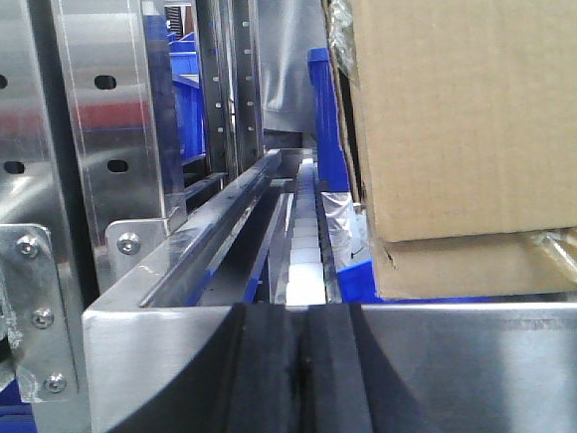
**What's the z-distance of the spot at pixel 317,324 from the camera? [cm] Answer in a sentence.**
The spot at pixel 317,324 lies at roughly 9.3 cm from the camera.

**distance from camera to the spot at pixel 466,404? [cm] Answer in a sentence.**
Seen from the camera, the spot at pixel 466,404 lies at a depth of 15.2 cm.

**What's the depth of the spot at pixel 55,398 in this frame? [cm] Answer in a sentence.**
In camera coordinates, the spot at pixel 55,398 has a depth of 32.8 cm.

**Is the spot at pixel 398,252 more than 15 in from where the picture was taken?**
no

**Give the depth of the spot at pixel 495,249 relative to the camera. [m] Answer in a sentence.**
Seen from the camera, the spot at pixel 495,249 lies at a depth of 0.242 m.

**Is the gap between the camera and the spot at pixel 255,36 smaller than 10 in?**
no

